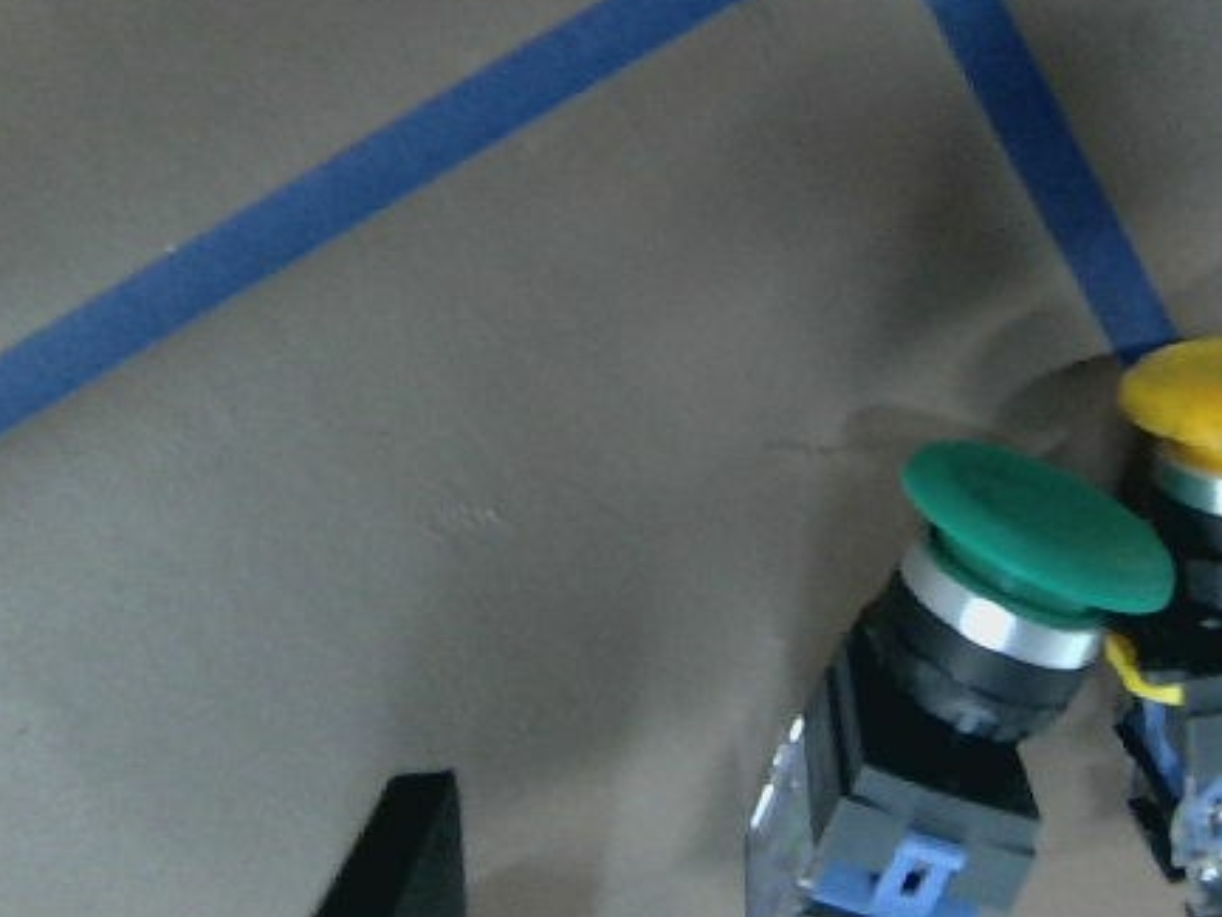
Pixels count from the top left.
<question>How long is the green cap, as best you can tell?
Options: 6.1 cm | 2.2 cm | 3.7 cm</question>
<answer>3.7 cm</answer>
